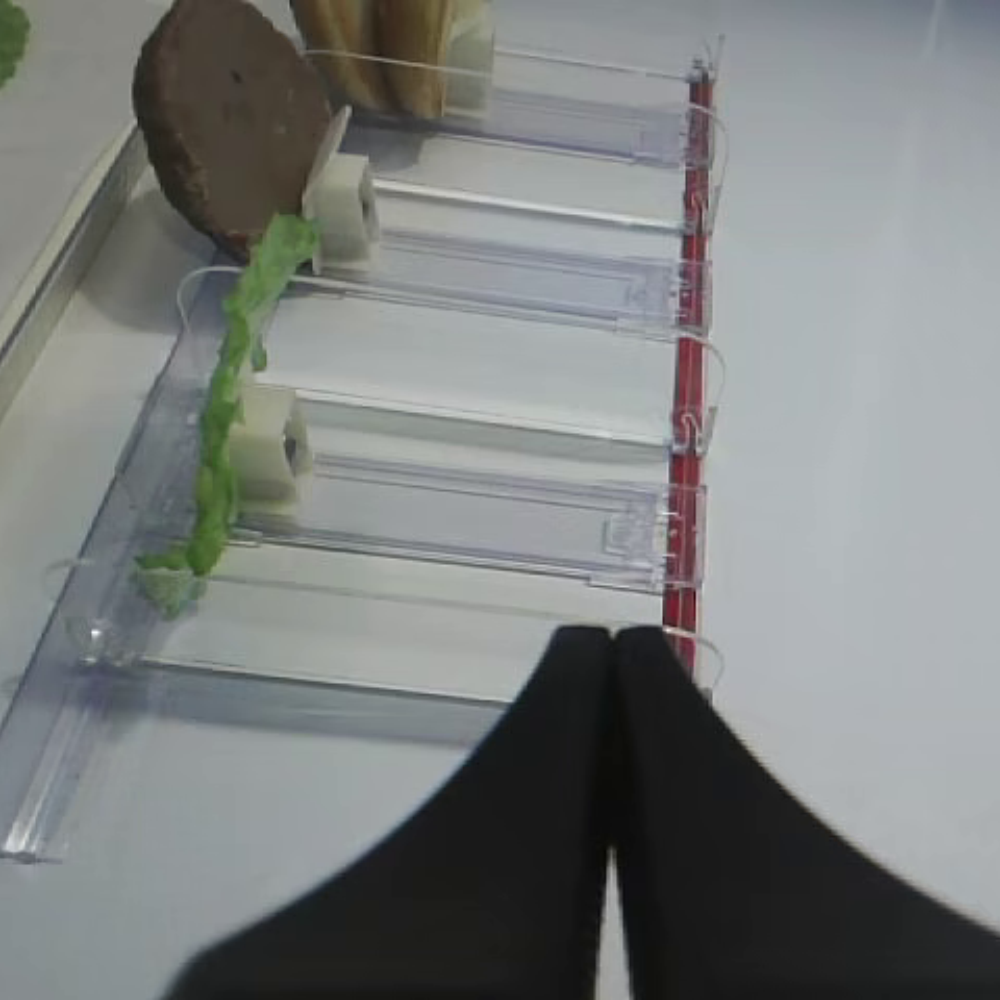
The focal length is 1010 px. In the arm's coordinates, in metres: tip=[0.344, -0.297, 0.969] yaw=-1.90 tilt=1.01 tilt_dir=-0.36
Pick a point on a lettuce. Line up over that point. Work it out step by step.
Lettuce: at (228, 417)
Where the gripper would land: (575, 960)
Error right in the image: about -0.085 m
Error up in the image: about 0.096 m
Image right, in the arm's axes = (cos(yaw), sin(yaw)) = (cos(-1.90), sin(-1.90)) = (-0.323, -0.946)
Image up, in the arm's axes = (-sin(yaw), cos(yaw)) = (0.946, -0.323)
Move = error right * image right + error up * image up = -0.085 * (-0.323, -0.946) + 0.096 * (0.946, -0.323) = (0.118, 0.049) m
Goal = tip + move = (0.344, -0.297) + (0.118, 0.049) = (0.462, -0.248) m
Distance to move = sqrt(0.118^2 + 0.049^2) = 0.128 m
Lined up before moving (within 0.02 m)? 0.128 >= 0.02, so no
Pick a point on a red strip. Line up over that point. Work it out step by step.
Red strip: at (680, 417)
Where the gripper would land: (575, 960)
Error right in the image: about 0.034 m
Error up in the image: about 0.182 m
Image right, in the arm's axes = (cos(yaw), sin(yaw)) = (cos(-1.90), sin(-1.90)) = (-0.323, -0.946)
Image up, in the arm's axes = (-sin(yaw), cos(yaw)) = (0.946, -0.323)
Move = error right * image right + error up * image up = 0.034 * (-0.323, -0.946) + 0.182 * (0.946, -0.323) = (0.161, -0.091) m
Goal = tip + move = (0.344, -0.297) + (0.161, -0.091) = (0.505, -0.388) m
Distance to move = sqrt(0.161^2 + (-0.091)^2) = 0.185 m
Lined up before moving (within 0.02 m)? 0.185 >= 0.02, so no
